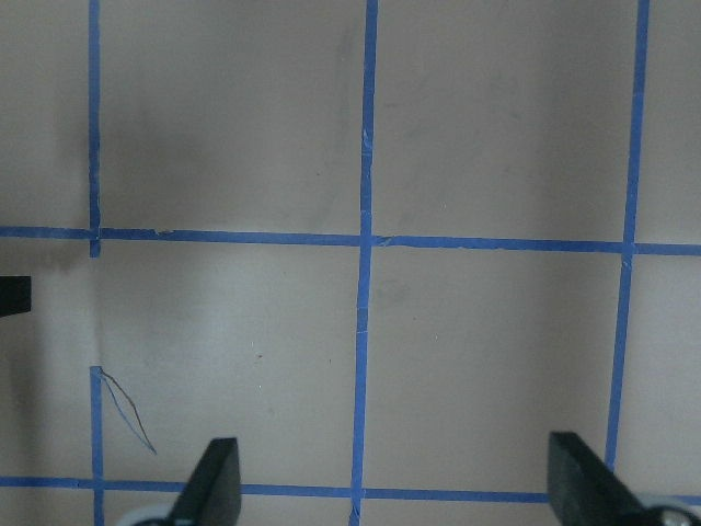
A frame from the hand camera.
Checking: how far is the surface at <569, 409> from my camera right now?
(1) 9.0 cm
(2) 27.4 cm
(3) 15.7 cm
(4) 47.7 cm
4
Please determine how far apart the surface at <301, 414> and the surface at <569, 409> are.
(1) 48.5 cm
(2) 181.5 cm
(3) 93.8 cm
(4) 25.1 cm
4
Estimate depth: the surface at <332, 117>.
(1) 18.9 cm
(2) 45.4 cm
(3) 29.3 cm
2
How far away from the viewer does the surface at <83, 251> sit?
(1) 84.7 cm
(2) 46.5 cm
2
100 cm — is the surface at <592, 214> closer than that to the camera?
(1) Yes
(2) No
1
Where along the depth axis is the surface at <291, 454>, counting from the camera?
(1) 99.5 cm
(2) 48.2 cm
2
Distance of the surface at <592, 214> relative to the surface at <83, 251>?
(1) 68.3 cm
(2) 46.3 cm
2
